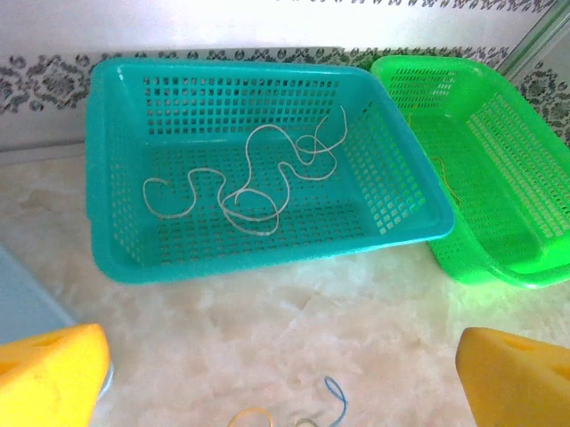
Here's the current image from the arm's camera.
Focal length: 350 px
Operator: What's the horizontal offset of the teal basket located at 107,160 from the tool tip in this view? Report lengths in centimeters. No need to be exact.
Robot: 16 left
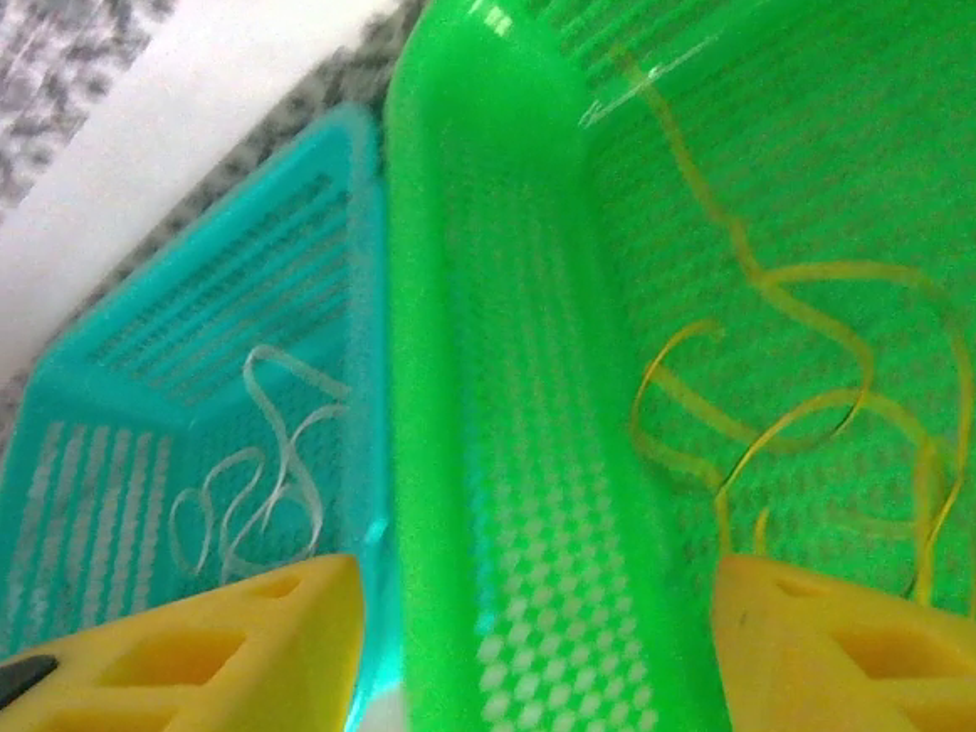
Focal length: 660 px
Operator: What's the horizontal offset of the green basket located at 503,435 from the tool tip in this view? Report lengths in centimeters. No need to be exact.
Robot: 1 left
